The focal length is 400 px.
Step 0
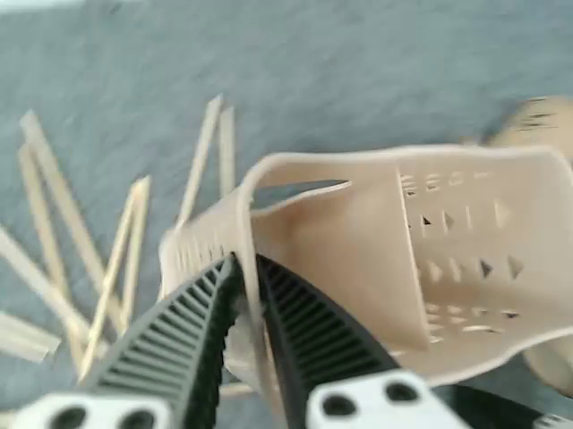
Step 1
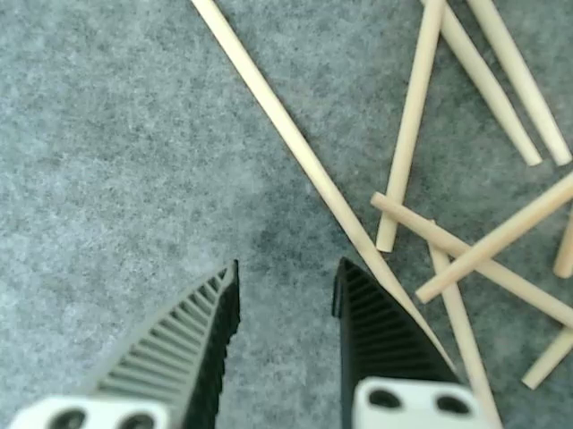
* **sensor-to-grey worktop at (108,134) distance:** 13.8 cm
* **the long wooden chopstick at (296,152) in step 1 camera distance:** 13.4 cm
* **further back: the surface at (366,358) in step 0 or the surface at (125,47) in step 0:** the surface at (125,47) in step 0
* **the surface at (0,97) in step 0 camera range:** 34.3 cm
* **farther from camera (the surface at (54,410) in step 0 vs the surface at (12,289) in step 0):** the surface at (12,289) in step 0
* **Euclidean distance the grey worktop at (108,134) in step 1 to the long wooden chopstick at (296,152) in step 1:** 6.4 cm
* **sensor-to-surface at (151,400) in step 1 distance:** 7.7 cm
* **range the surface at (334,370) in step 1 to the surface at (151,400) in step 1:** 8.4 cm
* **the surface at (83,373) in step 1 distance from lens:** 14.8 cm
